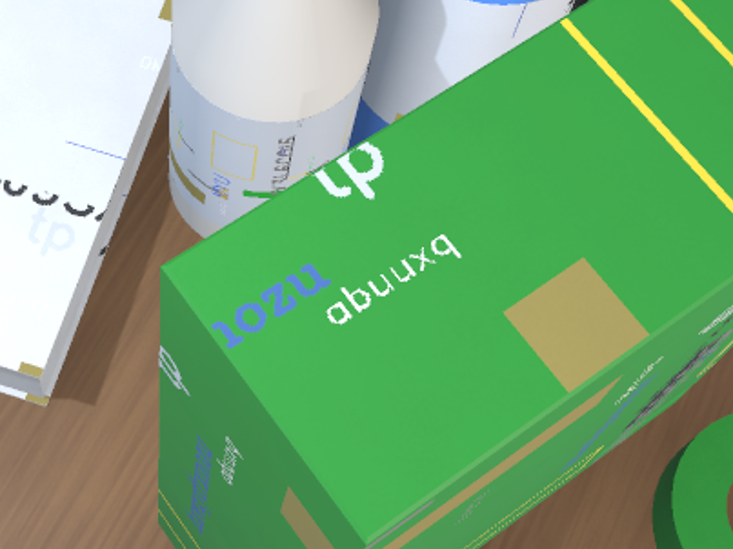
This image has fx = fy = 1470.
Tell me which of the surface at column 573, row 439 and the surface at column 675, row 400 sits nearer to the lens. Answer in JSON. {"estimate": "surface at column 573, row 439"}
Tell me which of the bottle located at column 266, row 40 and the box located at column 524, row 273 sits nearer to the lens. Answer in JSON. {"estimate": "box"}
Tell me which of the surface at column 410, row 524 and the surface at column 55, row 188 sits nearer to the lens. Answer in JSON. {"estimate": "surface at column 410, row 524"}
